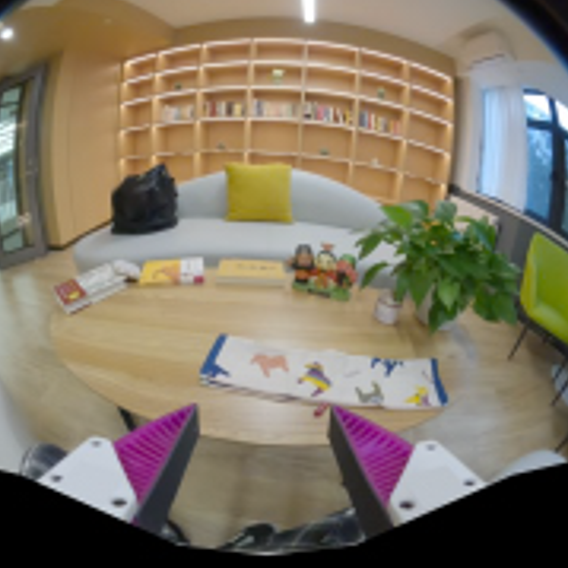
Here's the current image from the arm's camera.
Distance, point x=296, y=360 to point x=325, y=118, in m?
2.88 metres
Point x=109, y=391 — depth, in m?
0.40 metres
Please report the distance between the lens and point x=325, y=379. [m]
0.50 metres
Point x=296, y=360 — depth, in m?
0.54 metres
In this picture, how far from the camera is point x=96, y=157, in m?
2.24 metres
I'd like to know the distance between point x=325, y=379 and point x=287, y=239. [m]
0.96 metres
Between point x=376, y=182 and point x=287, y=239, what's closest to the camera?
point x=287, y=239
Tell me the distance from the viewpoint to point x=325, y=118. [m]
2.61 metres
